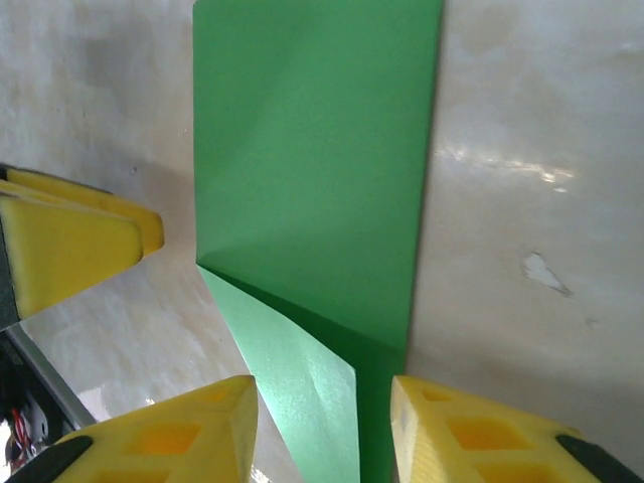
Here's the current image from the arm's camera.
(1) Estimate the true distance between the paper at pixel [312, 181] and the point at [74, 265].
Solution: 3.0 inches.
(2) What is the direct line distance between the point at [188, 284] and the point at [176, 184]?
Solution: 1.7 inches.
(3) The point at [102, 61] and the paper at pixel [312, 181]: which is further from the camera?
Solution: The point at [102, 61].
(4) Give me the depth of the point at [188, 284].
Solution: 6.9 inches.
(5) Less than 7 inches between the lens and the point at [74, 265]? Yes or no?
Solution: Yes.
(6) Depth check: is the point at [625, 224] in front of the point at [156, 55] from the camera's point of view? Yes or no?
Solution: Yes.
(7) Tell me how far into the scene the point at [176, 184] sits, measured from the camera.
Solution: 6.7 inches.
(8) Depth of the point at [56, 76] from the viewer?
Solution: 9.1 inches.
